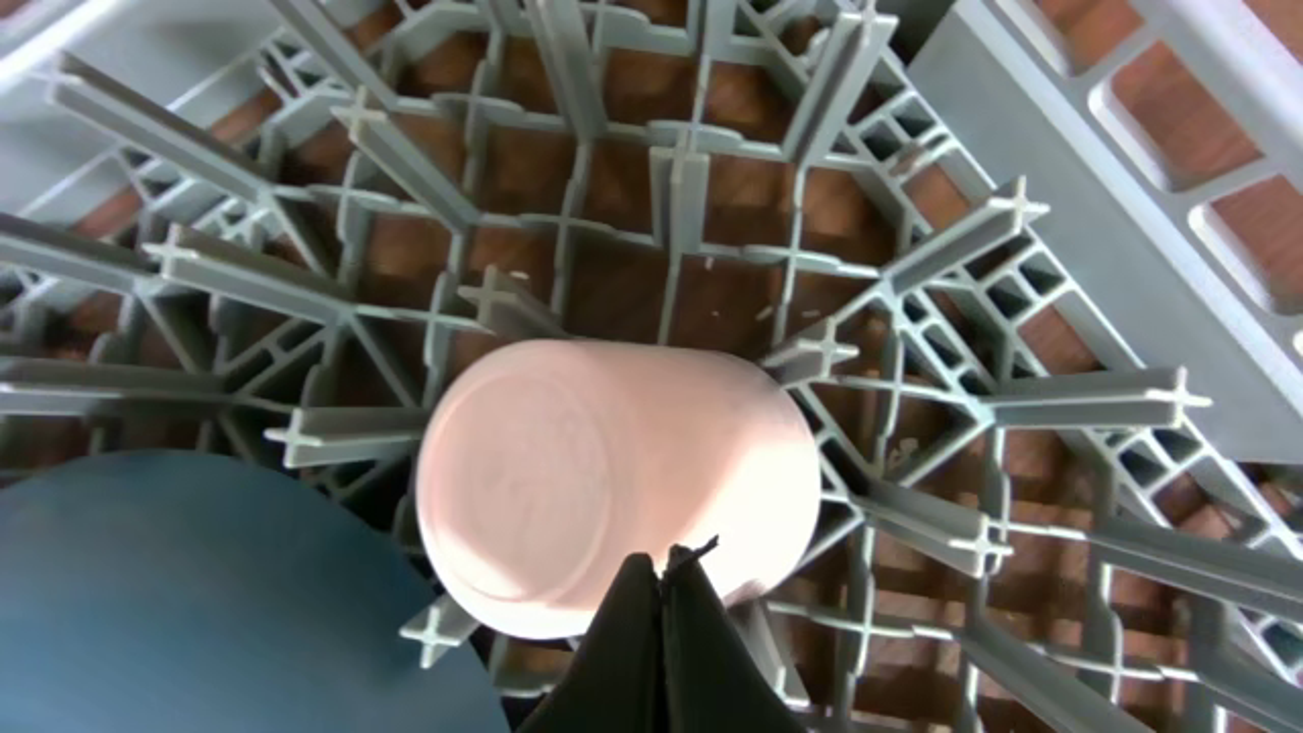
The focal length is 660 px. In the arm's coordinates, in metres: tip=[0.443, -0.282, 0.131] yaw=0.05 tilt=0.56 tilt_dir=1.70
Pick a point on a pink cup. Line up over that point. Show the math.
Pink cup: pixel (613, 448)
Going straight down, the gripper lands at: (664, 517)
Error right in the image ≈ -0.006 m
Error up in the image ≈ 0.022 m
Image right, in the arm's axes = (cos(yaw), sin(yaw)) = (cos(0.05), sin(0.05)) = (0.999, 0.050)
Image up, in the arm's axes = (-sin(yaw), cos(yaw)) = (-0.050, 0.999)
Move = error right * image right + error up * image up = -0.006 * (0.999, 0.050) + 0.022 * (-0.050, 0.999) = (-0.007, 0.022) m
New position = tip + move = (0.443, -0.282) + (-0.007, 0.022) = (0.436, -0.260) m
Distance to move = sqrt((-0.007)^2 + 0.022^2) = 0.023 m
Lined up before the move (within 0.02 m)? 0.023 >= 0.02, so no
